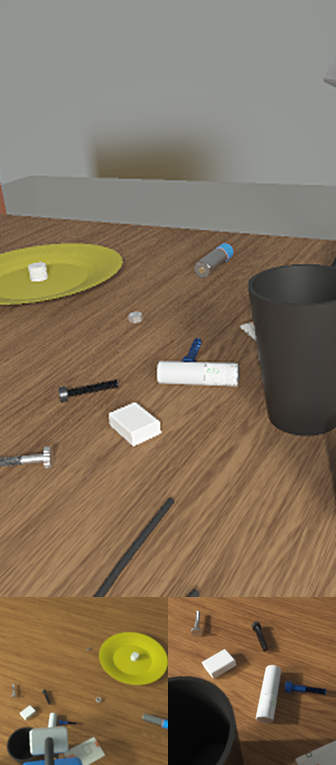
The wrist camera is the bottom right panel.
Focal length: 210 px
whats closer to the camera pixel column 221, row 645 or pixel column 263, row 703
Pixel column 263, row 703 is nearer.
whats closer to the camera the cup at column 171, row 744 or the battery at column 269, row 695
The cup is nearer.
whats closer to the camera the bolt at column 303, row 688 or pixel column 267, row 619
The bolt at column 303, row 688 is nearer.
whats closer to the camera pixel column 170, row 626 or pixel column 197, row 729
Pixel column 197, row 729 is nearer.
